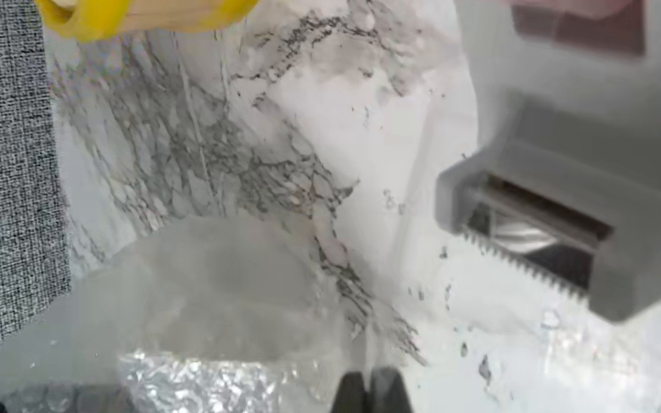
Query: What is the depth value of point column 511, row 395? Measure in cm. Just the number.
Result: 16.2
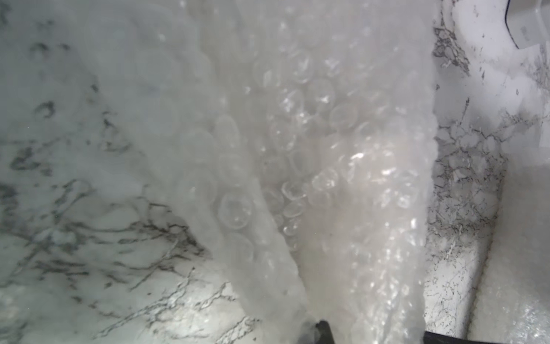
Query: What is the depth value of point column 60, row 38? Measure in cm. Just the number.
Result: 9.5
